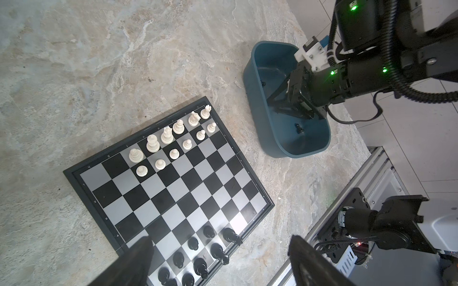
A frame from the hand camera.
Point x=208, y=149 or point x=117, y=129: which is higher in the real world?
point x=208, y=149
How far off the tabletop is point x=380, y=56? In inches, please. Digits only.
8
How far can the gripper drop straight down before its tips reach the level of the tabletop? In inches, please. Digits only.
8
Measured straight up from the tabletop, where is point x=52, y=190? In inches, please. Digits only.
0
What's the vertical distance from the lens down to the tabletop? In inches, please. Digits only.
12
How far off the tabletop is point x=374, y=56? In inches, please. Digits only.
8
